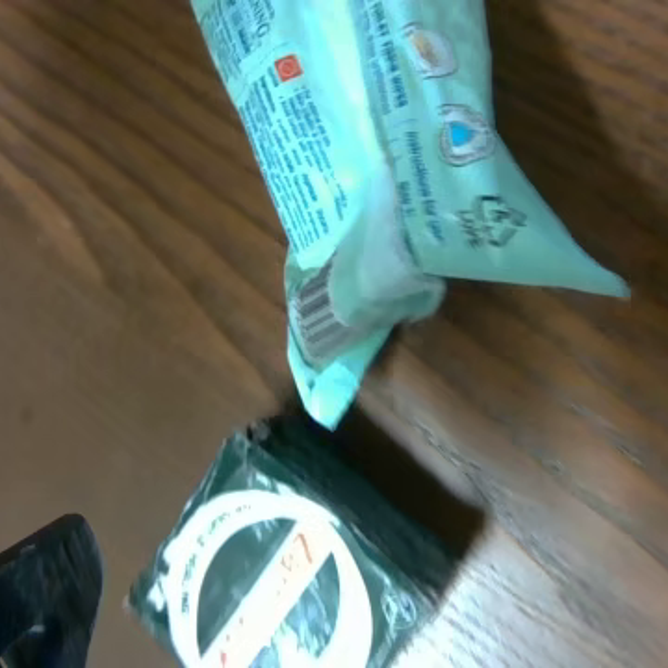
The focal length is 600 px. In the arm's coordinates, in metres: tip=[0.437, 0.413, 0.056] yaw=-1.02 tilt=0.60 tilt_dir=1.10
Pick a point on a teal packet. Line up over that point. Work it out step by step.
Teal packet: pixel (359, 75)
Where the gripper would land: (468, 487)
Error right in the image: about -0.014 m
Error up in the image: about 0.090 m
Image right, in the arm's axes = (cos(yaw), sin(yaw)) = (cos(-1.02), sin(-1.02)) = (0.523, -0.852)
Image up, in the arm's axes = (-sin(yaw), cos(yaw)) = (0.852, 0.523)
Move = error right * image right + error up * image up = -0.014 * (0.523, -0.852) + 0.090 * (0.852, 0.523) = (0.069, 0.059) m
Target = tip + move = (0.437, 0.413) + (0.069, 0.059) = (0.506, 0.472) m
Length of the move = sqrt(0.069^2 + 0.059^2) = 0.091 m
Lined up before moving (within 0.02 m)? 0.091 >= 0.02, so no
